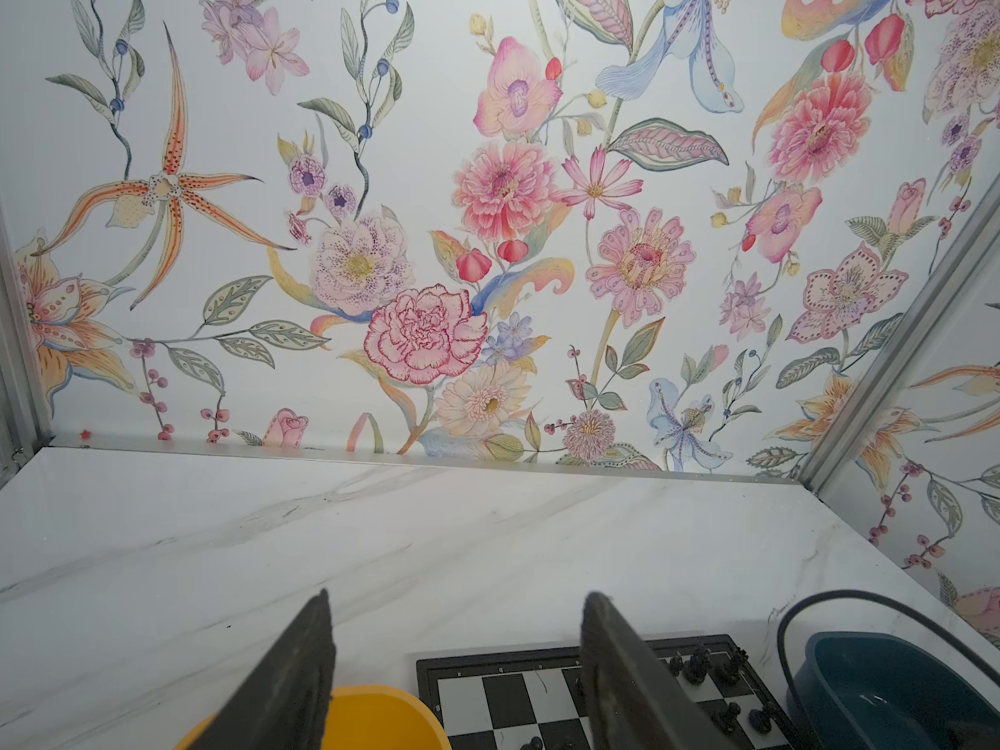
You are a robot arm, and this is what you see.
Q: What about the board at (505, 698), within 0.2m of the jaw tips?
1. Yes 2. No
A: 2
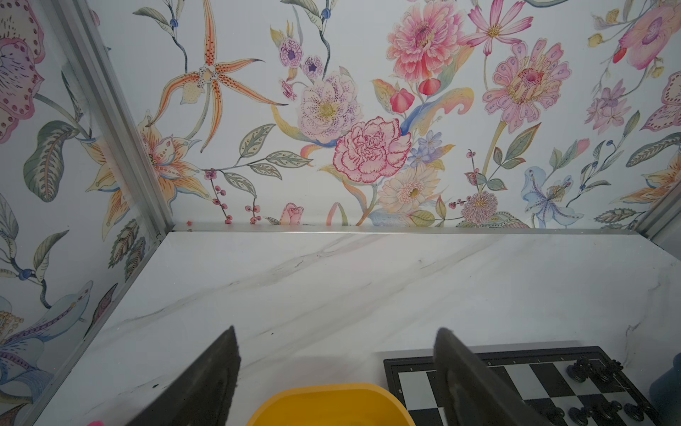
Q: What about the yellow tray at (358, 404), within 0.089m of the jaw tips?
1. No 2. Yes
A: 1
